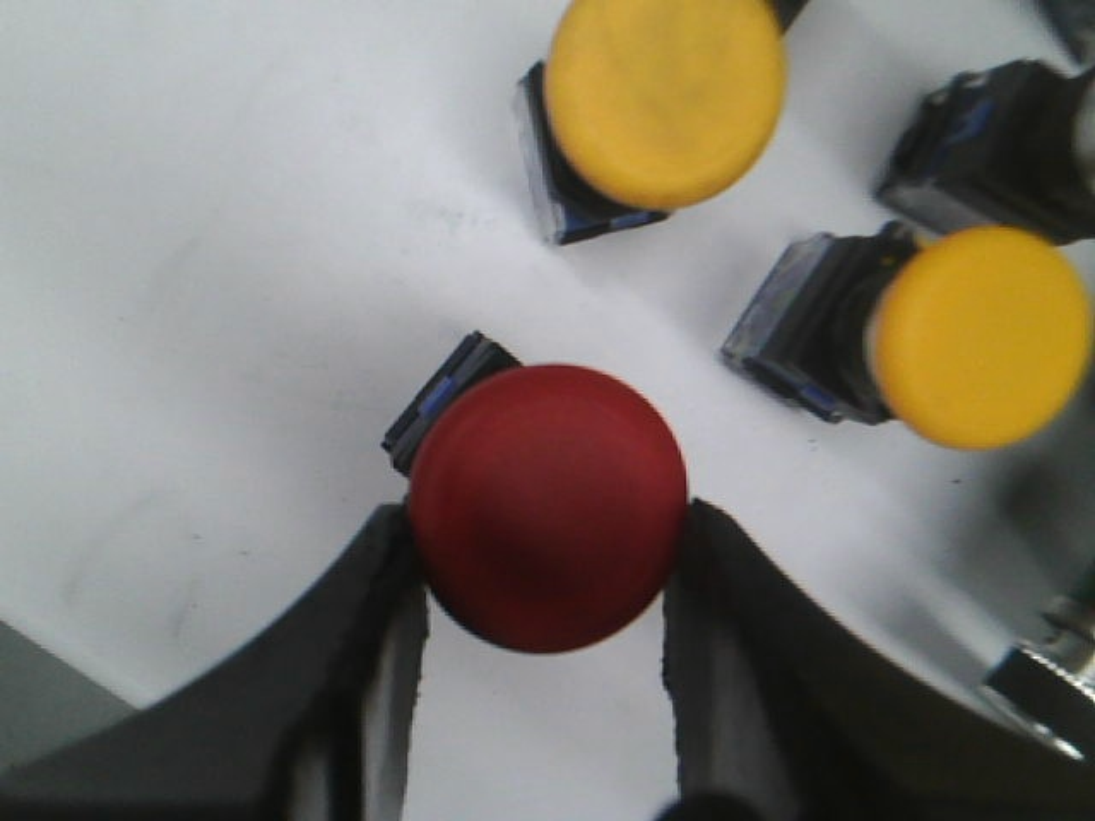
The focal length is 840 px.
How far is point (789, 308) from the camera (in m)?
0.190
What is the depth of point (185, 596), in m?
0.201
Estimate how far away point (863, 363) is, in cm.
15.9
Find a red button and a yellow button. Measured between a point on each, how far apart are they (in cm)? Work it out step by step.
Red button: pixel (550, 486), depth ≈ 11.7 cm
Yellow button: pixel (662, 89), depth ≈ 13.1 cm
Difference across the image ≈ 6.2 cm
Depth difference = 13.1 - 11.7 = 1.4 cm
Total distance = √(difference across the image² + depth difference²) = √(6.2² + 1.4²) = 6.4 cm
